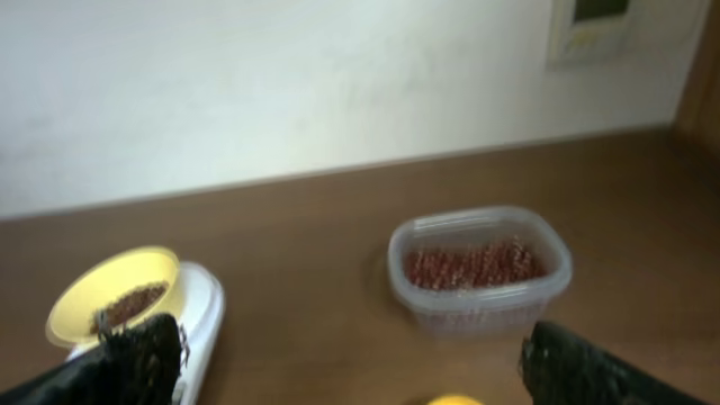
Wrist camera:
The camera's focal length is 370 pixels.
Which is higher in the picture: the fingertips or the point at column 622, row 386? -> the fingertips
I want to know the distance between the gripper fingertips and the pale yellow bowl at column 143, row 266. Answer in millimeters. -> 402
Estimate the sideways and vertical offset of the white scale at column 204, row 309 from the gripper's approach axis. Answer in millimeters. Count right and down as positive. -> -165, 195
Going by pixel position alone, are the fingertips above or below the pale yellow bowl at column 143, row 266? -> below
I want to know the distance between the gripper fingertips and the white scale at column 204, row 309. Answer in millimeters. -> 345
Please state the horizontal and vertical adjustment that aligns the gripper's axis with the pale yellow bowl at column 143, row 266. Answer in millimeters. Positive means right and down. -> -245, 167
